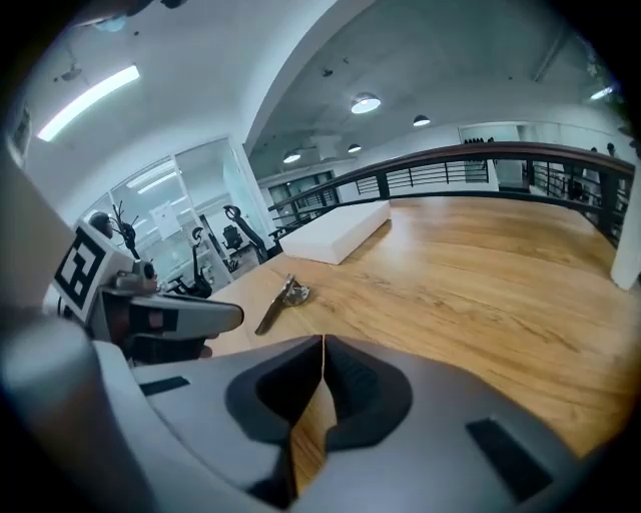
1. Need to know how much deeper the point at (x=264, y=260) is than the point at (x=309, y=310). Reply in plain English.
by 130.2 cm
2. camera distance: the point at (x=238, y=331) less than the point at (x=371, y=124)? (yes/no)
yes
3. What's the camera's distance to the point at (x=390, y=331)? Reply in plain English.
Roughly 16.4 cm.
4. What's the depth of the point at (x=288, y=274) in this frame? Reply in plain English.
Approximately 37.1 cm.
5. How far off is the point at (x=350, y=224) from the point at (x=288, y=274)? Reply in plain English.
Looks like 19.7 cm.
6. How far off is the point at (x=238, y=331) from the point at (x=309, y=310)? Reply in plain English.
Around 14.4 cm, point to point.
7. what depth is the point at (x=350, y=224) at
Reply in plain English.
Its depth is about 37.2 cm.
